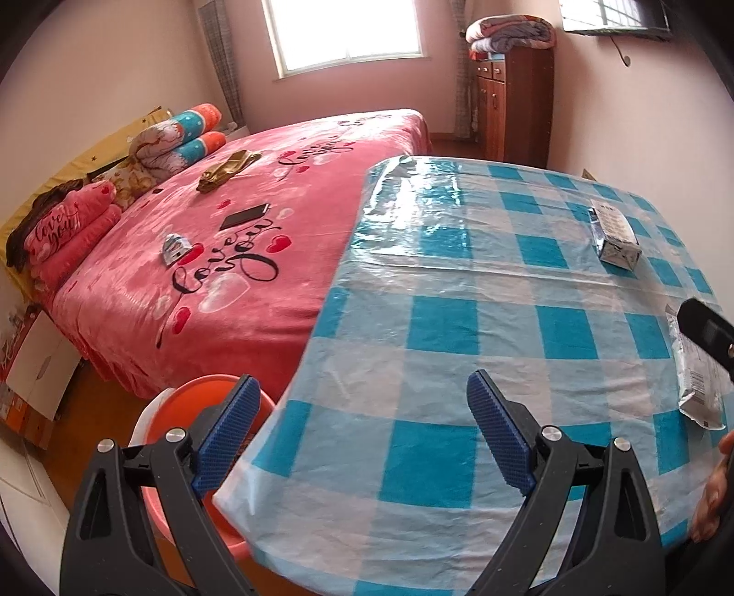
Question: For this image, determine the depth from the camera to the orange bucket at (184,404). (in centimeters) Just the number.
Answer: 29.1

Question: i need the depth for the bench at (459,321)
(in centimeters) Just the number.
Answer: 21.8

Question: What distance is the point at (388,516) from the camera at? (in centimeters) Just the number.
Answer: 12.8

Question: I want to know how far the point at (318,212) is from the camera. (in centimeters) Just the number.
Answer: 58.6

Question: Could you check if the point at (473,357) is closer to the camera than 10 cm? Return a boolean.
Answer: False

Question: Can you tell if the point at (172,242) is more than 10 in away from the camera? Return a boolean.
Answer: True

